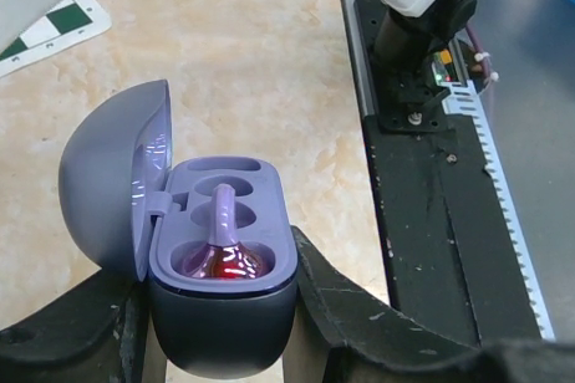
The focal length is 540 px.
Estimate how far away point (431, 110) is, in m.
0.54
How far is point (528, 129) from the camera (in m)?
0.55
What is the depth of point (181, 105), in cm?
53.1
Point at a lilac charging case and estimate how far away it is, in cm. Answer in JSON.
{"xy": [135, 203], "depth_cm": 9.8}
